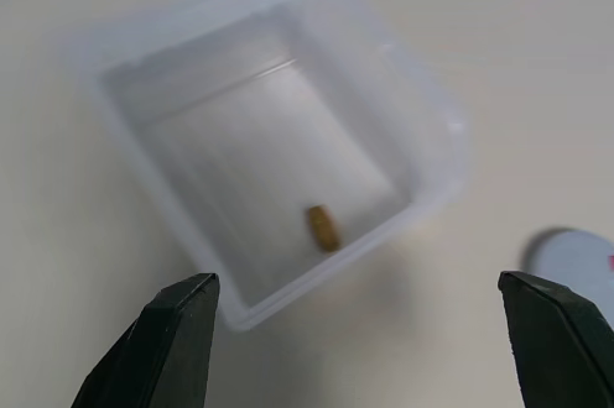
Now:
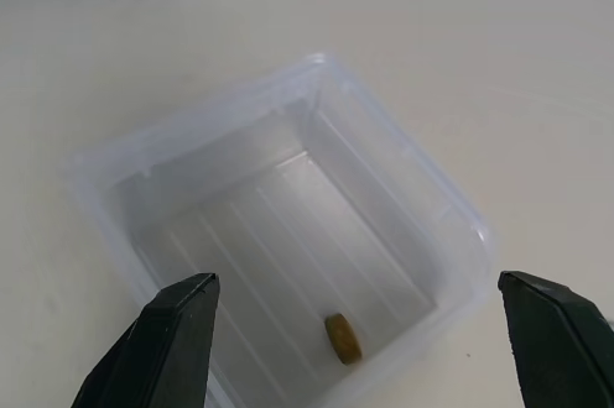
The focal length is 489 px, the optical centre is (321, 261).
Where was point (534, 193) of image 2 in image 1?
[511, 105]
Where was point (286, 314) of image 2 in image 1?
[270, 206]
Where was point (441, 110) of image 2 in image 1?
[425, 24]
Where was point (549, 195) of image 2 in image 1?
[525, 108]
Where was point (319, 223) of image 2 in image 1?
[303, 125]
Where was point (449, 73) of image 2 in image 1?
out of view
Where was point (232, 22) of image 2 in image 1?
out of view
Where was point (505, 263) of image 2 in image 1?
[479, 168]
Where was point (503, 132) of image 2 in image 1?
[485, 47]
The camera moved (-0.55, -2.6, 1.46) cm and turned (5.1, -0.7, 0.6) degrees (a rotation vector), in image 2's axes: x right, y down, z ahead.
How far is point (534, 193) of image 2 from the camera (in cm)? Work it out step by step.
In image 1: (511, 105)
Lens distortion: small
With the camera's turn undone = (511, 105) rotated by (-5.1, 0.7, -0.6) degrees = (512, 149)
Shift in y = 149 - 193 = -44 px
Pixels from centre = 149 - 261 = -112 px
Depth = (focal length * move down - pixels from centre * move ahead) / shift = (489 * (-2.6) - (-112) * 1.46) / (-44) = (-1271.4 - (-163.52)) / (-44) = -1107.88 / (-44) = 25.2 cm
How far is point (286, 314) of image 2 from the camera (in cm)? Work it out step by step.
In image 1: (270, 206)
Lens distortion: small
With the camera's turn undone = (270, 206) rotated by (-5.1, 0.7, -0.6) degrees = (276, 250)
Shift in y = 250 - 314 = -64 px
Pixels from centre = 250 - 261 = -11 px
Depth = (focal length * move down - pixels from centre * move ahead) / shift = (489 * (-2.6) - (-11) * 1.46) / (-64) = (-1271.4 - (-16.06)) / (-64) = -1255.34 / (-64) = 19.6 cm
